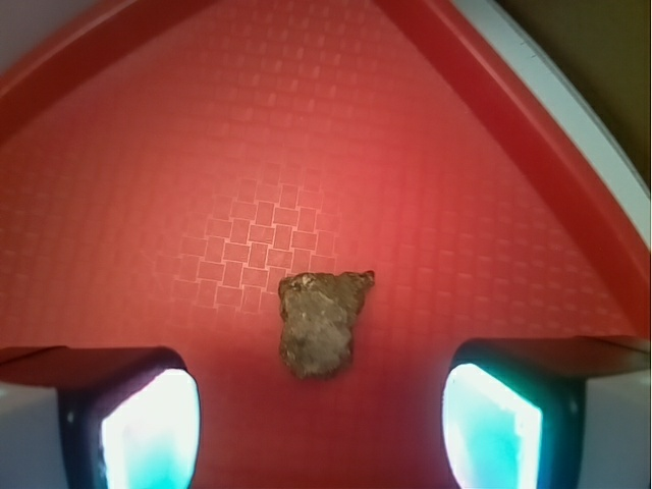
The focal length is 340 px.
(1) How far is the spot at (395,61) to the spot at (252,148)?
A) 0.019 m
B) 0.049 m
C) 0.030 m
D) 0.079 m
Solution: D
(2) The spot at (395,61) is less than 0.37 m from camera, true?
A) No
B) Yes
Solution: B
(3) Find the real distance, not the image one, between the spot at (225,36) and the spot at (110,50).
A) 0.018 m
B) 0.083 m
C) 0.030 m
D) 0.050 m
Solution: D
